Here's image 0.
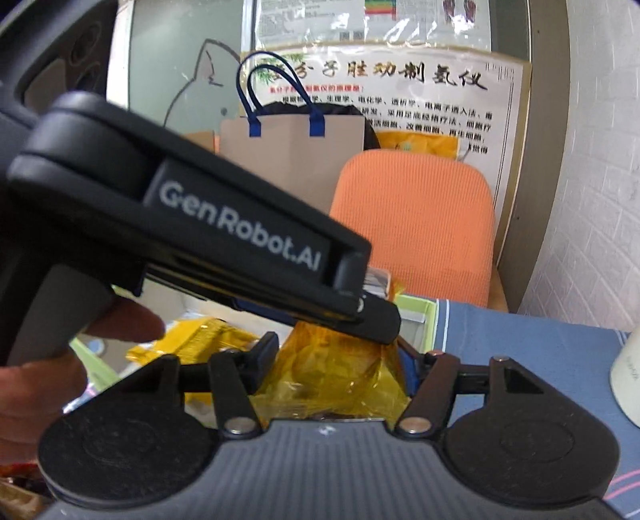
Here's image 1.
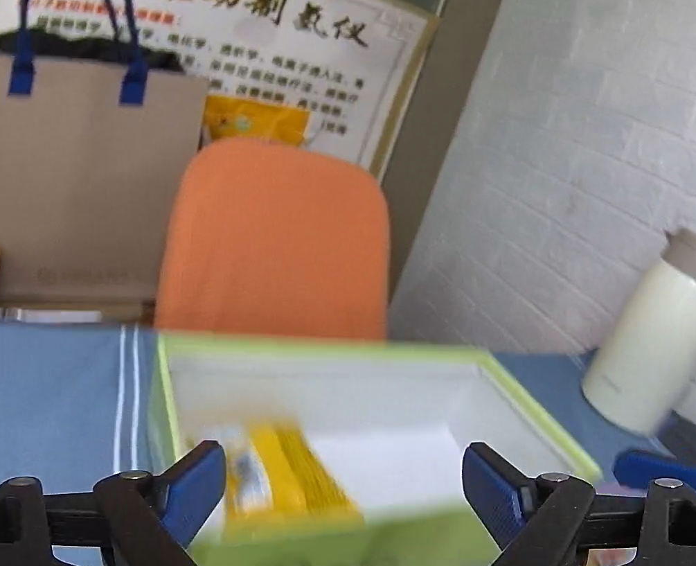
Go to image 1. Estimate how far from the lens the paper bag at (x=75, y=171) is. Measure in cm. That's 70.1 centimeters.
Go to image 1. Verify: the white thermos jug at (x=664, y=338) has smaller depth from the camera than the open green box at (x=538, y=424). No.
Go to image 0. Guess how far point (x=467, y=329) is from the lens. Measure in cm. About 32.6 centimeters from the camera.
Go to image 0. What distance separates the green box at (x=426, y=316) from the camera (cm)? Close to 22.1 centimeters.
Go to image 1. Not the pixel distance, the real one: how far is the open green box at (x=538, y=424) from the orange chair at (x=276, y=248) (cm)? That's roughly 49.7 centimeters.
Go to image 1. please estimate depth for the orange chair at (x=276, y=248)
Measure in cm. It's 77.2 centimeters away.
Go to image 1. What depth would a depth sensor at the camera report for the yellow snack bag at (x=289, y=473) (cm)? Roughly 31.4 centimeters from the viewpoint.
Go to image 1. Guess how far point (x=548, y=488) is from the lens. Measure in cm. The depth is 9.7 centimeters.
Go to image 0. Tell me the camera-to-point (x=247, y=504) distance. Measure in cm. 3.4 centimeters from the camera.
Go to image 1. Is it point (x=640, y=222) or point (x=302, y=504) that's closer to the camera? Point (x=302, y=504) is in front.
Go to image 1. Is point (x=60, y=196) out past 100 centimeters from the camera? No.
